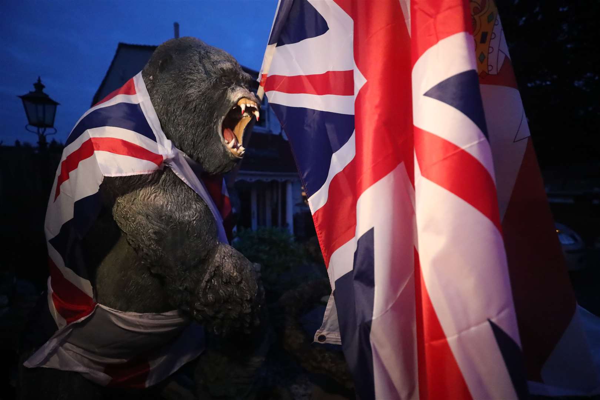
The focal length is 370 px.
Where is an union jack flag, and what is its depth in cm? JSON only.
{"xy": [67, 226], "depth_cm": 148.0}
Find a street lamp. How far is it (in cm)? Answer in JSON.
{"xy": [39, 112], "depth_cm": 350.7}
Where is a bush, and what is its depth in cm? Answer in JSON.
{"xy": [273, 257], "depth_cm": 357.5}
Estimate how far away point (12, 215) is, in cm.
389.5
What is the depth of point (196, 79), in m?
1.552
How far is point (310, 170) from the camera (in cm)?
138.8
